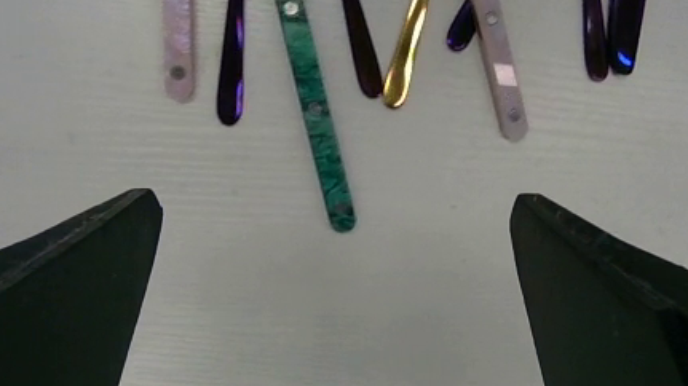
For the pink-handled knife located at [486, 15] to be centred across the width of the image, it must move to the left.
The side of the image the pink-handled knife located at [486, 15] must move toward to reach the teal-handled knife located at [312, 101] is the left.
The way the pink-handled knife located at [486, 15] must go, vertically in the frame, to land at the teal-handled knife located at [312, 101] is down.
